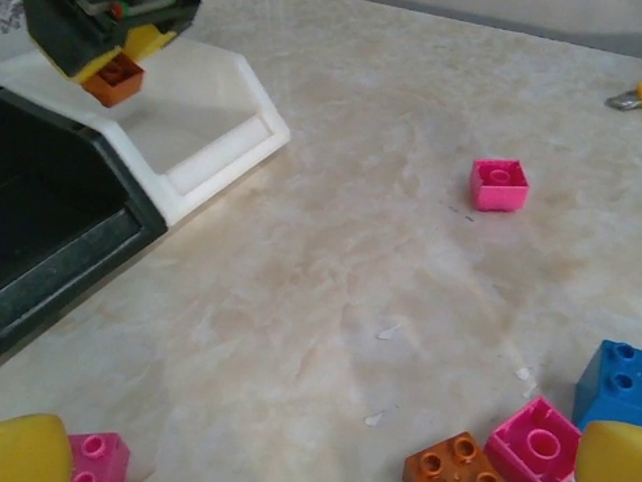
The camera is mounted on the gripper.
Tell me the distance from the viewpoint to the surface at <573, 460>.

Around 20.6 centimetres.

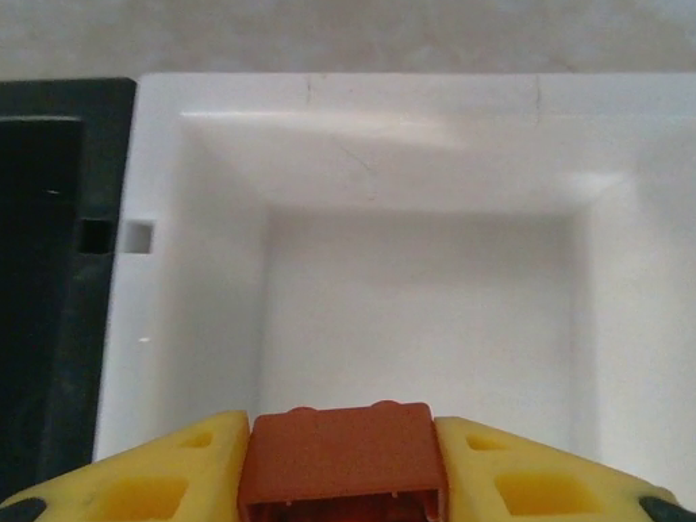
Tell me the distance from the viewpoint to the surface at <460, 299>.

Around 17.1 centimetres.

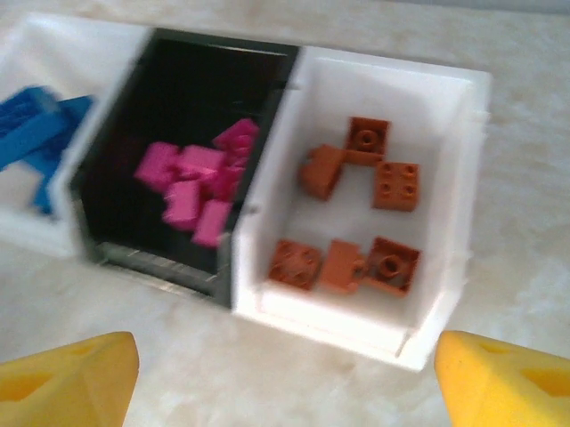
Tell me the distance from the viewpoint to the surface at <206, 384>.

Around 24.6 centimetres.

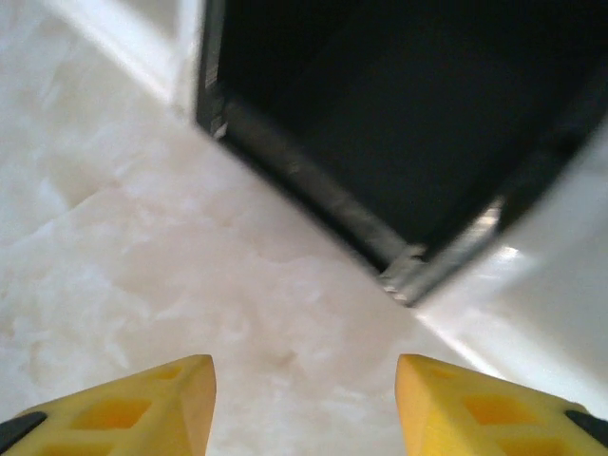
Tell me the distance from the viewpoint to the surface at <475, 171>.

Around 17.1 centimetres.

